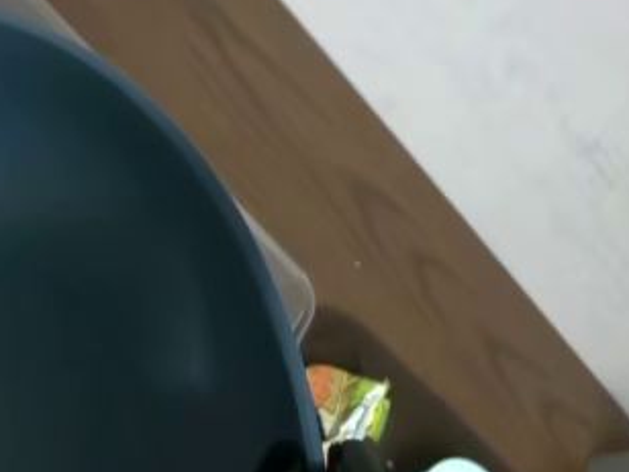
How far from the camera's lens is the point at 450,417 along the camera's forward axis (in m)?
0.542

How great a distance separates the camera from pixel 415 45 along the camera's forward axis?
59.2cm

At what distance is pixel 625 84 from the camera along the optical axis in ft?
1.764

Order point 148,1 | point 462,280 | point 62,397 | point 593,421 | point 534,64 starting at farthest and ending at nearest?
1. point 593,421
2. point 462,280
3. point 534,64
4. point 148,1
5. point 62,397

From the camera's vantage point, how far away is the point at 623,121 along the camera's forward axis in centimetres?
55.6

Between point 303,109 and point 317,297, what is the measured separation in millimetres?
175

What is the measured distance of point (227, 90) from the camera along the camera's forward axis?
527 mm

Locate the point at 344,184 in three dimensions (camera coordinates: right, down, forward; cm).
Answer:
(2.6, -4.4, 57.6)

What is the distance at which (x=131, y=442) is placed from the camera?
0.132 meters

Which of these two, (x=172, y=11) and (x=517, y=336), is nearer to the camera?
(x=172, y=11)

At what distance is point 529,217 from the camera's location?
64.9cm

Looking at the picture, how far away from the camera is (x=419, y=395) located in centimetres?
52.7

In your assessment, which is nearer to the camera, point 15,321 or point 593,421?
point 15,321

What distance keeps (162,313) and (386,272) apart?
0.448m

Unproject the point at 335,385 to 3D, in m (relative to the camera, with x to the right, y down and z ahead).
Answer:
(0.014, 0.097, 0.431)

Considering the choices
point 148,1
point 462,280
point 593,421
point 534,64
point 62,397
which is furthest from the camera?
point 593,421

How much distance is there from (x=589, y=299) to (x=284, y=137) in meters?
0.362

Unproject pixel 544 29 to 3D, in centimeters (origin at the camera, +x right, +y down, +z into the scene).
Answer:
(18.7, -16.8, 53.9)

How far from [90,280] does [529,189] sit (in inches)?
21.95

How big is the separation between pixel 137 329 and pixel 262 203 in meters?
0.374

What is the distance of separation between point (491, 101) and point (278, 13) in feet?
0.685

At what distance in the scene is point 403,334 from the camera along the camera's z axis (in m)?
0.550

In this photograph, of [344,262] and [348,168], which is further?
[348,168]
